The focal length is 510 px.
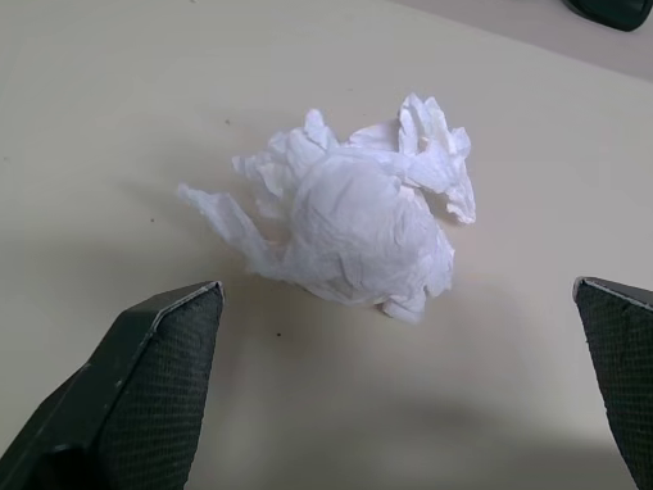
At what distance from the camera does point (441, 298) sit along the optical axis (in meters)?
0.15

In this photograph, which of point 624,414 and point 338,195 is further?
point 338,195

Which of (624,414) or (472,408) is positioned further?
(472,408)

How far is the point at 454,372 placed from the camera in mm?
140

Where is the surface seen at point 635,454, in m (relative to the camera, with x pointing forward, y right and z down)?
(0.076, 0.049, 0.033)

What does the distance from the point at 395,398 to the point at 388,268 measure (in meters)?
0.04

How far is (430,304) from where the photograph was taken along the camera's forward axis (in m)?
0.15

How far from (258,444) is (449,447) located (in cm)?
4.8

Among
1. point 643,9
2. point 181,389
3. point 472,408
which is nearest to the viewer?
point 181,389

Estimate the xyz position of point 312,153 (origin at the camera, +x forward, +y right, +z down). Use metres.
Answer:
(0.135, -0.003, -0.024)

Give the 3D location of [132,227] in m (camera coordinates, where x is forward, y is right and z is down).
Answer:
(0.152, -0.057, -0.005)

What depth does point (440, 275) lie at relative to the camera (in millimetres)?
156

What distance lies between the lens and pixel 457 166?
154 mm

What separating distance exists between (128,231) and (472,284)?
0.11 m

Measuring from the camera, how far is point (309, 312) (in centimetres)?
14.4

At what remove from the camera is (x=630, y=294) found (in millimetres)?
81

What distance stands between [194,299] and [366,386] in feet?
0.21

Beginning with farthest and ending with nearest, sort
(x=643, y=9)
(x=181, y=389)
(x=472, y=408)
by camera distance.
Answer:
(x=643, y=9), (x=472, y=408), (x=181, y=389)

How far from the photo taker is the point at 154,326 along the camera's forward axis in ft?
0.24

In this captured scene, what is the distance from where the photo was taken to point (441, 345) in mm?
145

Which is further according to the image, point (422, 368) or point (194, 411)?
point (422, 368)

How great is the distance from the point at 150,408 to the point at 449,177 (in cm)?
11.1
